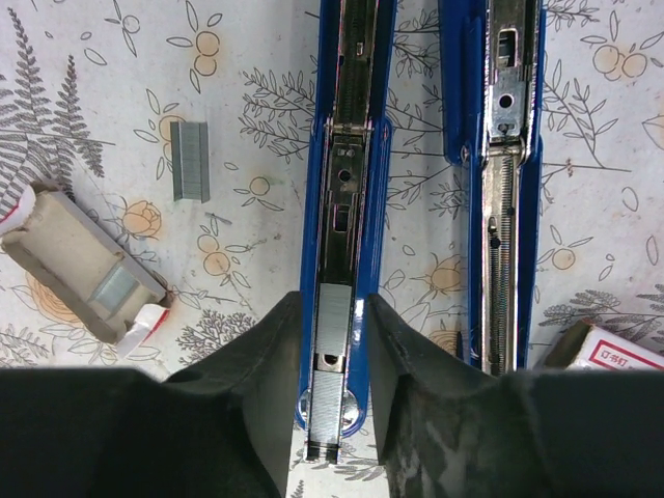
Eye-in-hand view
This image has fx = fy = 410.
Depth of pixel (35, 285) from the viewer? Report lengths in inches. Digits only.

7.8

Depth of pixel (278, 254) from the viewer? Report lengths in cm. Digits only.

18.2

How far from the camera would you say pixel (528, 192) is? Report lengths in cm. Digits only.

13.9

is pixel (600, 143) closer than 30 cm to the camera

Yes

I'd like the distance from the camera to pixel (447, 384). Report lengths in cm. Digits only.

6.9

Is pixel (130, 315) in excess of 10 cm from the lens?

Yes

